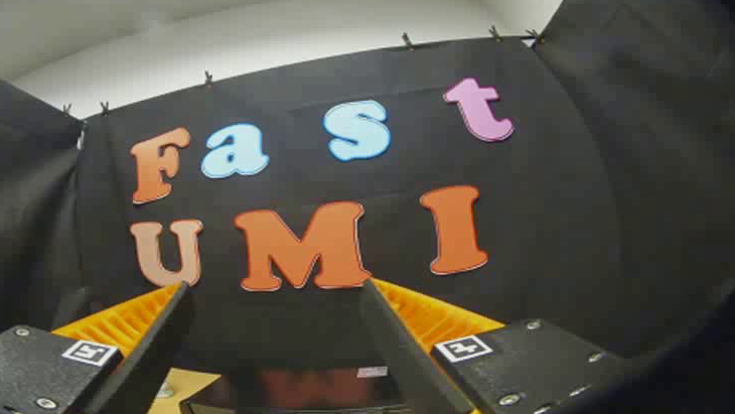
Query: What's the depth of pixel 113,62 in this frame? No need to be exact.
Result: about 1535 mm
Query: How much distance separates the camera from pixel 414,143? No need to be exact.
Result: about 954 mm
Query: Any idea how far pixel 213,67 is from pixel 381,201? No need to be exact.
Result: about 1469 mm
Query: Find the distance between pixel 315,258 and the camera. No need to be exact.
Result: about 878 mm
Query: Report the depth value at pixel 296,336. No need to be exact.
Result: about 837 mm
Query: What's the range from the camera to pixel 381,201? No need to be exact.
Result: about 912 mm
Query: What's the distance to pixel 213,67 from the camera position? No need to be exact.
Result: about 1613 mm
